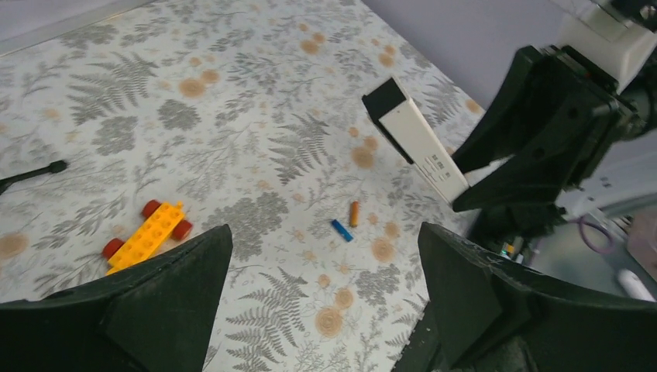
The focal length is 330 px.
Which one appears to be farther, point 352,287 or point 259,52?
point 259,52

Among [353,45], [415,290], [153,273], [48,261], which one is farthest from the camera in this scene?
[353,45]

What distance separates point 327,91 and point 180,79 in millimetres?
265

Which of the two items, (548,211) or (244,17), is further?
(244,17)

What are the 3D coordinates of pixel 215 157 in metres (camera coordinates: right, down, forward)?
(-0.176, -0.049, 0.513)

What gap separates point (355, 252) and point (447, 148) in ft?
1.083

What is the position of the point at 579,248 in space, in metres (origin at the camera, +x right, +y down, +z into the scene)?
(0.550, 0.129, 0.725)

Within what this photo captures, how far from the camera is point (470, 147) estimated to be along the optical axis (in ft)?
0.907

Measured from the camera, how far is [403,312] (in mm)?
517

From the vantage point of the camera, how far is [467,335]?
98 millimetres

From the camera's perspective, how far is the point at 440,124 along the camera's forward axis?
0.730 m

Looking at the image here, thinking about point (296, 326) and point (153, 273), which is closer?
point (153, 273)

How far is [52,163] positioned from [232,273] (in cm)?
26.4

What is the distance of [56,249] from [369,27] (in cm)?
73.4

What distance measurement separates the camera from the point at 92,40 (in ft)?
1.714

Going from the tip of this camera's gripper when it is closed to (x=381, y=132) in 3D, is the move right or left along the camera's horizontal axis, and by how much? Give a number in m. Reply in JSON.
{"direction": "right", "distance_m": 0.032}

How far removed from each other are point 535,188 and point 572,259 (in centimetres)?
58.8

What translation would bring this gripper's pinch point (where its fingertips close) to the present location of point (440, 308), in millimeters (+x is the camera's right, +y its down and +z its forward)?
(43, 25, -28)

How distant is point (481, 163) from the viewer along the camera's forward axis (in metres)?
0.296

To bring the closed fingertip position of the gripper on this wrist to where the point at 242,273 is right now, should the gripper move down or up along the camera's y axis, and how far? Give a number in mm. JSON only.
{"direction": "down", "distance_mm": 96}

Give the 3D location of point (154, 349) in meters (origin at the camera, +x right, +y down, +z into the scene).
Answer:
(-0.045, 0.041, 0.084)

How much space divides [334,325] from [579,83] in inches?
15.74

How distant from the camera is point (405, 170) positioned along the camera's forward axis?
639 millimetres

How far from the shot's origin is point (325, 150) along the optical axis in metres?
0.592

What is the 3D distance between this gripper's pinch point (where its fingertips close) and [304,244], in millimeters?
364

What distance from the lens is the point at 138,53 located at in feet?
1.776

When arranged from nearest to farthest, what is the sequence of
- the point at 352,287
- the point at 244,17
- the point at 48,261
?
the point at 48,261, the point at 352,287, the point at 244,17
